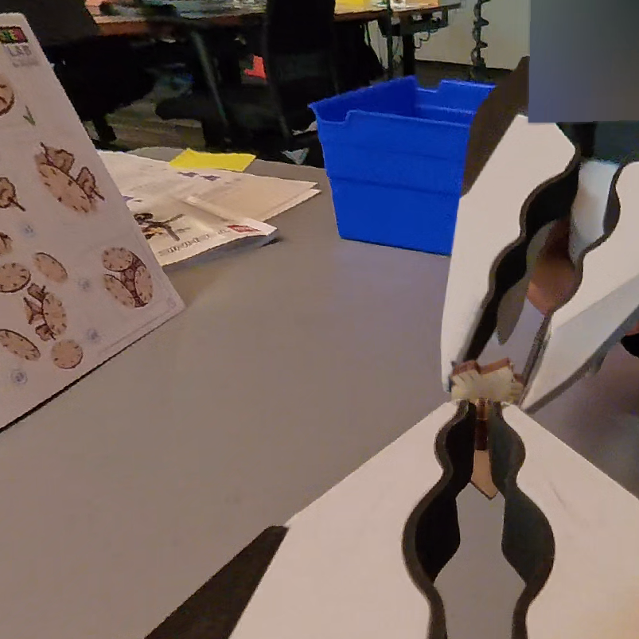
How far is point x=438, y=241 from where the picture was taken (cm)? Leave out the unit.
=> 55.2
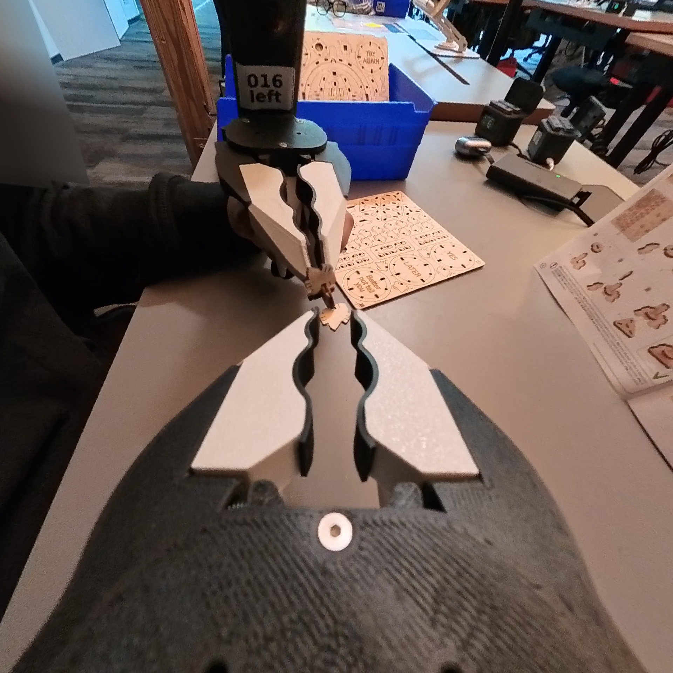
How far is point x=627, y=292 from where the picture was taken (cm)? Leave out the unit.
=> 26.6
